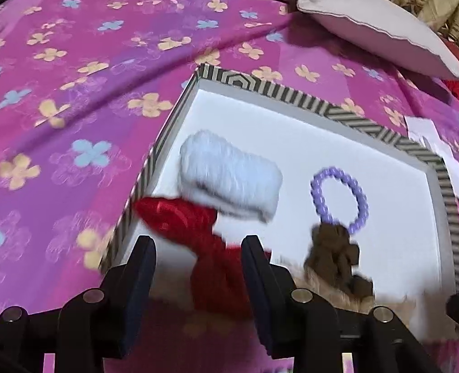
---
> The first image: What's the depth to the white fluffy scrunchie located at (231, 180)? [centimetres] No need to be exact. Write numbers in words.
twenty centimetres
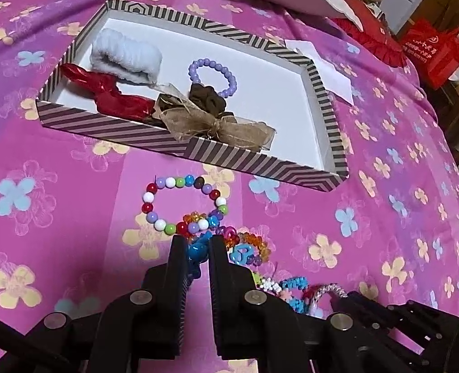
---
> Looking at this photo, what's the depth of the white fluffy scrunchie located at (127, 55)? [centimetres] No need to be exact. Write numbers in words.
twenty-six centimetres
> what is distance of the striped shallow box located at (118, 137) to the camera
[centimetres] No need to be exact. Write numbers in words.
twenty-four centimetres
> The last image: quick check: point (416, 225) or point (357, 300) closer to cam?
point (357, 300)
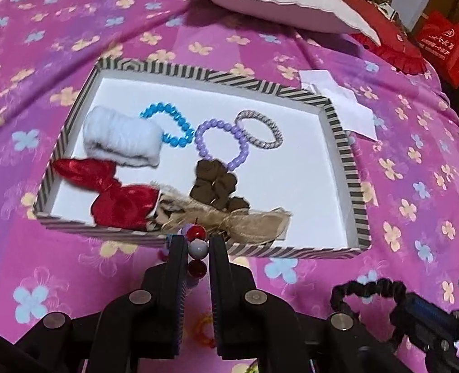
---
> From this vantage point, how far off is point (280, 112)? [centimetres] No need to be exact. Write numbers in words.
thirty-nine centimetres
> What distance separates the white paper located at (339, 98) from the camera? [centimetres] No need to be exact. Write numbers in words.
forty-one centimetres
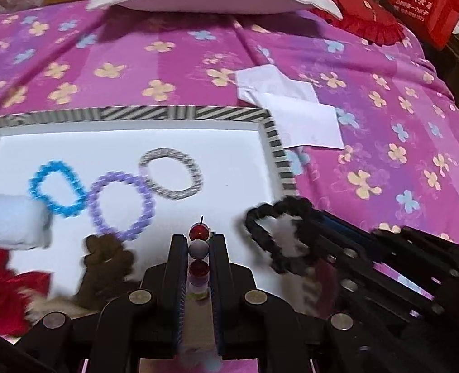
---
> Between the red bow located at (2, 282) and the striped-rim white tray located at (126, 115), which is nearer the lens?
the red bow
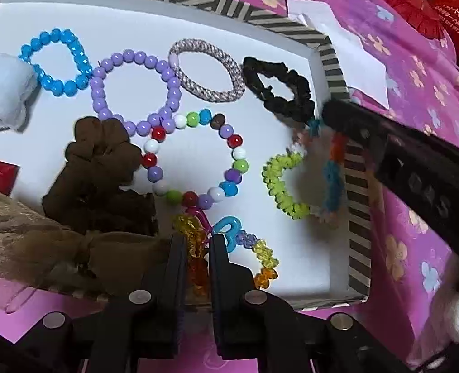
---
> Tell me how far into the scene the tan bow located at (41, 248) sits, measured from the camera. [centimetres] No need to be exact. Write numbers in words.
nine centimetres
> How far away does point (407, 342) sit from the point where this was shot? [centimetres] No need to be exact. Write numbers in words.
eighteen centimetres
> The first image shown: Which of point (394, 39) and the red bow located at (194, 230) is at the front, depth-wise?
the red bow located at (194, 230)
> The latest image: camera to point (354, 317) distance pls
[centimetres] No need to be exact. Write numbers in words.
nineteen centimetres
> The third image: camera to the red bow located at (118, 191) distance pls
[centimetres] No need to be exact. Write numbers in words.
twenty-four centimetres
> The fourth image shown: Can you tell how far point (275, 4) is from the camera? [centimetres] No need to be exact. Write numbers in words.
forty centimetres
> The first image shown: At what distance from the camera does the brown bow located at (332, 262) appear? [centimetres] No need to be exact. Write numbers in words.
twenty centimetres
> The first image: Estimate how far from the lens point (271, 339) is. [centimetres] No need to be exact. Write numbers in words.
seven centimetres
